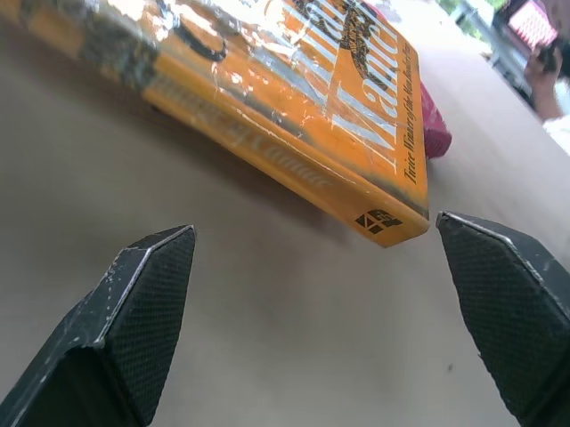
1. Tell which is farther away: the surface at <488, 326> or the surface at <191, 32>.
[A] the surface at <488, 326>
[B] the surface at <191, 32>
B
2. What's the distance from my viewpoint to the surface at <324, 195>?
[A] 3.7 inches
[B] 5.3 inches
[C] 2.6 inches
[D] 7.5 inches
B
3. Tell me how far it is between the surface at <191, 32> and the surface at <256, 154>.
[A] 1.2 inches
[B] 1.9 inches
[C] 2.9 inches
B
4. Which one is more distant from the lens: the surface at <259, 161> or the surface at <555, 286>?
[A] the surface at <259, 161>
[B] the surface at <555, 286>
A
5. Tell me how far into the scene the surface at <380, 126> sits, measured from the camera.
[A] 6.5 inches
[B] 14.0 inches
A
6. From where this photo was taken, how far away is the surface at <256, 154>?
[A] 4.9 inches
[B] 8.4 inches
A
